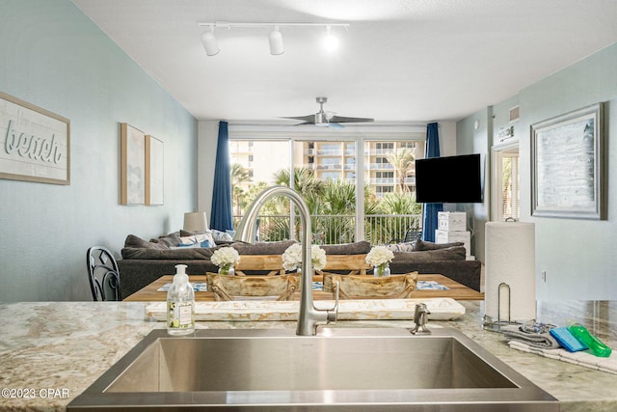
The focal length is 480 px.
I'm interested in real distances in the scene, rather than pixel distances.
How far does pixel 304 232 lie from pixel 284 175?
7.50m

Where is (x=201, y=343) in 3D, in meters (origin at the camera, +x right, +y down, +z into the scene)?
(-0.28, 0.35, 1.24)

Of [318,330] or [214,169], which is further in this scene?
[214,169]

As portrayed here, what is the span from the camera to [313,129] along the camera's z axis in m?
8.44

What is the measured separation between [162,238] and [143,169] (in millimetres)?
782

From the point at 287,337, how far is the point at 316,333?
8 cm

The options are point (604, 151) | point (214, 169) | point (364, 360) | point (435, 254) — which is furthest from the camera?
point (214, 169)

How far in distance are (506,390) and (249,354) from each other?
0.62 m

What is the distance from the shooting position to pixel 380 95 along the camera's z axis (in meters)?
6.25

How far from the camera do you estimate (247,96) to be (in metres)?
6.26

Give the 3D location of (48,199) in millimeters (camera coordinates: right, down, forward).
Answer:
(-1638, -43, 3043)

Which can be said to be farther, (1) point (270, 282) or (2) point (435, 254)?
(2) point (435, 254)

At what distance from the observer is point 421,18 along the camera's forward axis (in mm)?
3646

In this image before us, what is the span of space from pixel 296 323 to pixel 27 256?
2142 mm

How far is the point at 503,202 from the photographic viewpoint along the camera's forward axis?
25.0 ft

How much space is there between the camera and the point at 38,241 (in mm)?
2922

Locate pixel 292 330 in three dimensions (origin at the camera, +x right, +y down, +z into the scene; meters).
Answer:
(-0.04, 0.33, 1.29)

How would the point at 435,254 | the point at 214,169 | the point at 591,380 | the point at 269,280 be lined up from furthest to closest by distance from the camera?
the point at 214,169, the point at 435,254, the point at 269,280, the point at 591,380

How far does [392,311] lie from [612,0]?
3.17 metres

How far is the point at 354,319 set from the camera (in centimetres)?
147

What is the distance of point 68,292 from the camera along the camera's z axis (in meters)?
3.34

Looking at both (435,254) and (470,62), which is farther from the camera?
(470,62)

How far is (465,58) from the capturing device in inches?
183
